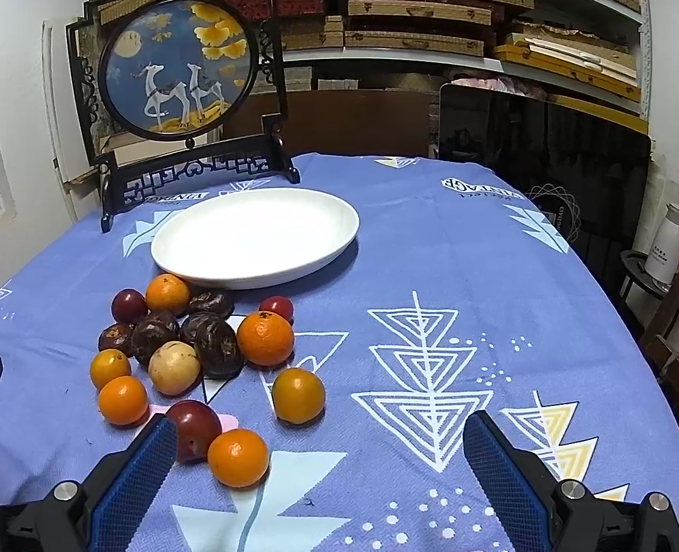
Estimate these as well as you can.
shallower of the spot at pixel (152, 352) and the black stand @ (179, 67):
spot at pixel (152, 352)
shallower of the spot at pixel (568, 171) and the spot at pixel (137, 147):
spot at pixel (568, 171)
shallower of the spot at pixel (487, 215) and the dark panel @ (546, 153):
spot at pixel (487, 215)
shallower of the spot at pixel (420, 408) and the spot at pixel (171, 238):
spot at pixel (420, 408)
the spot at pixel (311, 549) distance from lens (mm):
143
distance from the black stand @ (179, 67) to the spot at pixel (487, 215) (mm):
597
